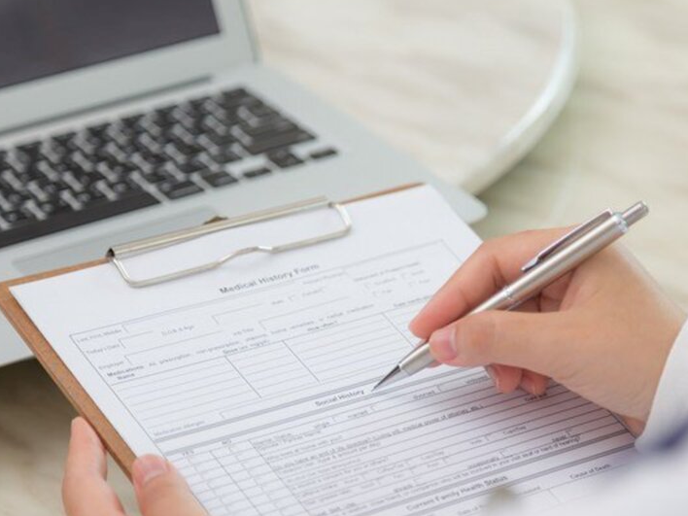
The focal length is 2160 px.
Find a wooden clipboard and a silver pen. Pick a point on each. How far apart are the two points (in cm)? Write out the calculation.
Wooden clipboard: at (60, 365), depth ≈ 103.7 cm
Silver pen: at (537, 275), depth ≈ 104.5 cm
Gap across the image ≈ 23.4 cm
Depth gap = 104.5 - 103.7 = 0.8 cm
Distance = √(gap across the image² + depth gap²) = √(23.4² + 0.8²) = 23.4 cm
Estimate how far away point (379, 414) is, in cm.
102.9
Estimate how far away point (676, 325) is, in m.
1.031
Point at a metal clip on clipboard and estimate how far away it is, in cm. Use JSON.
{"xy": [222, 225], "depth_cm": 113.1}
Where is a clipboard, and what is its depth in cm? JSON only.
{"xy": [120, 263], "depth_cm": 110.0}
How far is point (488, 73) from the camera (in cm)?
140.2
